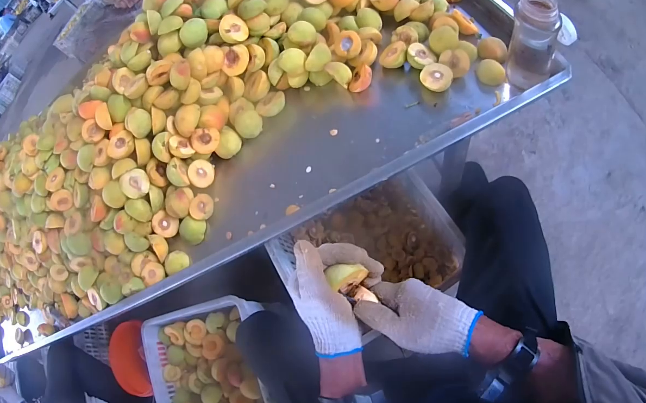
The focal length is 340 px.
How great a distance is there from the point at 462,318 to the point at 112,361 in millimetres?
1069

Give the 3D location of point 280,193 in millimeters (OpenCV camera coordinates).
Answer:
(-80, -16, 637)

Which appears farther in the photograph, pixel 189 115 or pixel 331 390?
pixel 189 115

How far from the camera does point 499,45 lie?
0.576 m

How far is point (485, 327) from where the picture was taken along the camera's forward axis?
31.8 cm

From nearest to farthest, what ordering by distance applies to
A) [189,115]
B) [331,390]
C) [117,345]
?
[331,390] → [189,115] → [117,345]

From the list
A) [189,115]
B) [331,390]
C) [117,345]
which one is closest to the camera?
[331,390]

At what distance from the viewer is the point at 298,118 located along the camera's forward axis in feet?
2.282

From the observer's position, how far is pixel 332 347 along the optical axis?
350 mm

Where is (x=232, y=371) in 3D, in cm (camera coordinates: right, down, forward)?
(-22.7, 43.2, 74.7)

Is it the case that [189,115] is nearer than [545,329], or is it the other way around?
[545,329]

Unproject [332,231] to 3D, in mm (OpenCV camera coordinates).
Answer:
(28, 85, 956)

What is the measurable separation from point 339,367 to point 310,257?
13.4 centimetres

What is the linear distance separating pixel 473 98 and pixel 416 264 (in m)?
0.423

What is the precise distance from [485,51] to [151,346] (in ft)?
3.631

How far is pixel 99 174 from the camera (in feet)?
2.066

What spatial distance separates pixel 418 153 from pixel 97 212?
2.195ft

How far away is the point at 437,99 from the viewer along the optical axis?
1.992 ft

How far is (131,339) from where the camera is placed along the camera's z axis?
2.853 ft

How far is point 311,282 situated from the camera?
0.356 meters

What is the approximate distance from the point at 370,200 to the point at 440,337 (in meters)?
0.628

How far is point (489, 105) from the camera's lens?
564mm
